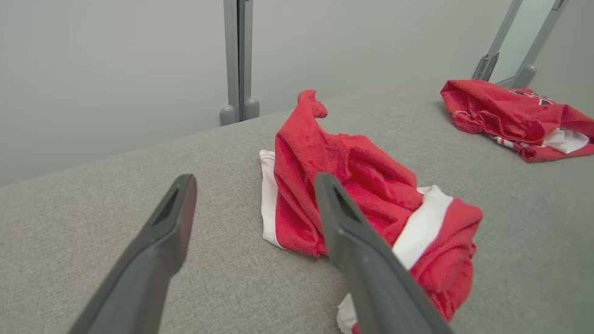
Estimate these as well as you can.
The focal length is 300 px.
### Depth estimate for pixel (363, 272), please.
Pixel (363, 272) sits about 7.2 cm away.

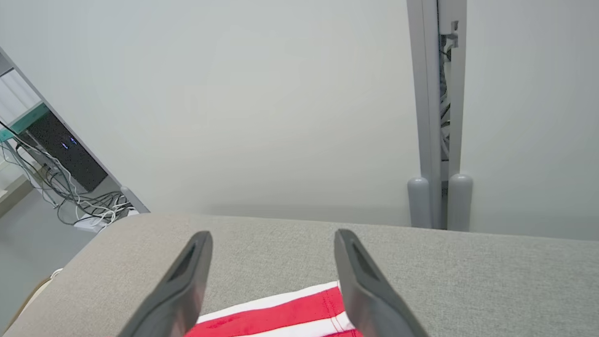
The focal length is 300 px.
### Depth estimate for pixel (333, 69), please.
Pixel (333, 69) sits about 54.7 cm away.

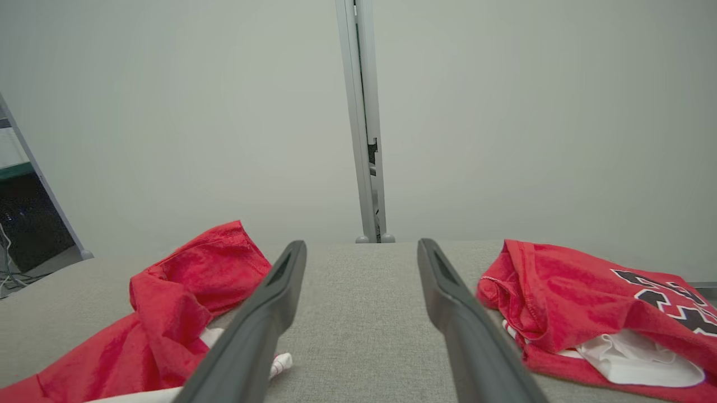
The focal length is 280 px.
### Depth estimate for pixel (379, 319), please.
Pixel (379, 319) sits about 29.4 cm away.

